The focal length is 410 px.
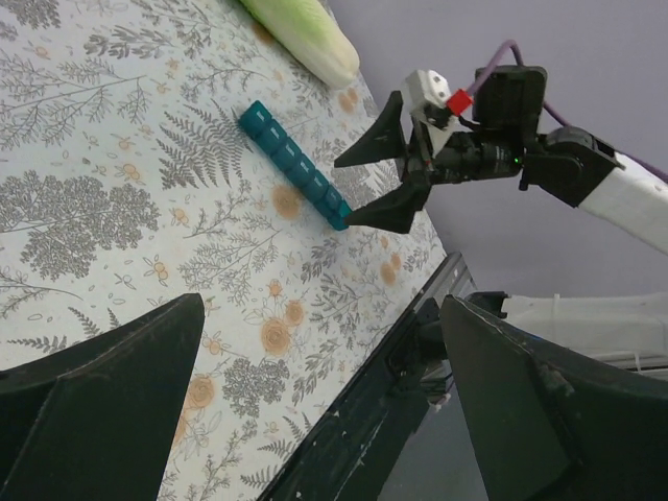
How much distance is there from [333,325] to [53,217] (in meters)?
0.326

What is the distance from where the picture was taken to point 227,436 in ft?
1.223

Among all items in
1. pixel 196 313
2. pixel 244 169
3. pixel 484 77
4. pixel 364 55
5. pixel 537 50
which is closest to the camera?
pixel 196 313

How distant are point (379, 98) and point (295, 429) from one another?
64.9 centimetres

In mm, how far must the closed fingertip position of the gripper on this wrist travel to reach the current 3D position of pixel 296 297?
342

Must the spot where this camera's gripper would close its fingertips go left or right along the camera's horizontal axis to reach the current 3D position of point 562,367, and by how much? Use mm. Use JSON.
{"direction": "right", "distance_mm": 48}

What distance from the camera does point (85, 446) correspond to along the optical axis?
77 millimetres

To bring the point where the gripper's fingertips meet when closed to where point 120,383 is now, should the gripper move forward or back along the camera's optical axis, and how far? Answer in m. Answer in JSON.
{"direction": "back", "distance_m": 0.059}

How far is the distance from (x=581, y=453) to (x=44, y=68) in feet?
1.445

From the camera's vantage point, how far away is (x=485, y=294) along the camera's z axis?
1.947ft

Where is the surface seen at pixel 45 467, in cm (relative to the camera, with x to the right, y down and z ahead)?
(-4.7, 3.6, 6.8)

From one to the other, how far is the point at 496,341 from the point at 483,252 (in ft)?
2.626

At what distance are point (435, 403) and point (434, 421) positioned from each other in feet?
0.089

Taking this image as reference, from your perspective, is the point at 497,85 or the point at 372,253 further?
the point at 372,253

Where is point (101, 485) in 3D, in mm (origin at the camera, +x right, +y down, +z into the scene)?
(-47, 48, 84)

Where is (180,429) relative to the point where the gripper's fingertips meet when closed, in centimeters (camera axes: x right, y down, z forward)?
(-12.2, 13.0, 19.4)

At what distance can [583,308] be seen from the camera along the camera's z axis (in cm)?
50.5

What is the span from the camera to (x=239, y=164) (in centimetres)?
48.2

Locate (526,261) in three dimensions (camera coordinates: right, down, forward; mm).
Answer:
(400, 14, 811)

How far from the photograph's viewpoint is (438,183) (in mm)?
459

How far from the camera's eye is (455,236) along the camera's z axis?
2.836 ft

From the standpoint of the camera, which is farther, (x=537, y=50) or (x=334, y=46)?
(x=537, y=50)

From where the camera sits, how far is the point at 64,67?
358mm

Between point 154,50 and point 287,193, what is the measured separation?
21.6 cm

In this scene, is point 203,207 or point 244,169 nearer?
point 203,207

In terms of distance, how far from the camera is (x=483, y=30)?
693 mm

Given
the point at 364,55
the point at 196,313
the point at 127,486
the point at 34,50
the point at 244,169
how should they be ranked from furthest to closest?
the point at 364,55 > the point at 244,169 > the point at 34,50 > the point at 196,313 > the point at 127,486
